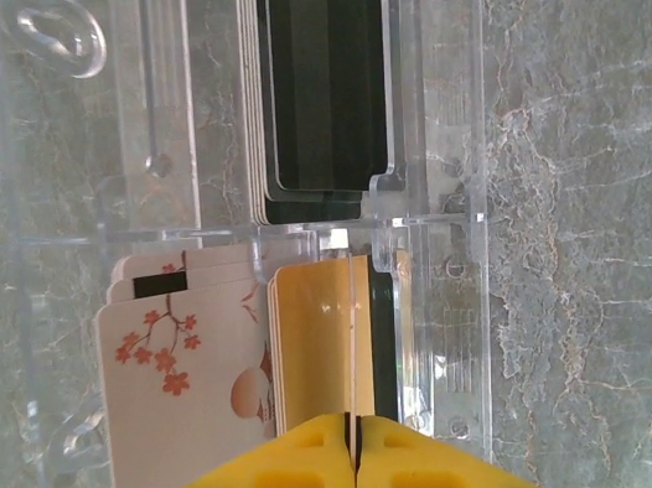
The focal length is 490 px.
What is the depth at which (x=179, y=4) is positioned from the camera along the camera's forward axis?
0.202 meters

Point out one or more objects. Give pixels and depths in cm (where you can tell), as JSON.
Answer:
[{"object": "orange-yellow card", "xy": [311, 338], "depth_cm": 13.0}, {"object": "clear tray", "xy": [444, 213]}]

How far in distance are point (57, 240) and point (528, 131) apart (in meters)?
0.206

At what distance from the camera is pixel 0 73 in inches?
9.11

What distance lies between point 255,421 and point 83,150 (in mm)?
157

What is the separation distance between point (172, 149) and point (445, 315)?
13.0cm

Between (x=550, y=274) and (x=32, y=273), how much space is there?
227 millimetres

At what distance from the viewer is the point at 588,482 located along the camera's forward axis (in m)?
0.167

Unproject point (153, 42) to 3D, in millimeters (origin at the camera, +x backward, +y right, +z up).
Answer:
(-207, -71, 83)

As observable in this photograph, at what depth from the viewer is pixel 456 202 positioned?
17.5 cm

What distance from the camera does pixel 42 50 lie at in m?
0.224

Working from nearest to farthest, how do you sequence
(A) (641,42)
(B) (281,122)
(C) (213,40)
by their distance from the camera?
(B) (281,122) → (A) (641,42) → (C) (213,40)

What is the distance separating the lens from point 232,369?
4.70 inches

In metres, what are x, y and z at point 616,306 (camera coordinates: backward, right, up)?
(-0.161, 0.101, -0.022)

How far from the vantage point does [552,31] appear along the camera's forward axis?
16.1cm

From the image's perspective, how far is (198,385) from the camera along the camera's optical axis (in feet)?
0.371

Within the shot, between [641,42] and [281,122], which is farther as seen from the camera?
[641,42]

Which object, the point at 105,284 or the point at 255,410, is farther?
the point at 105,284
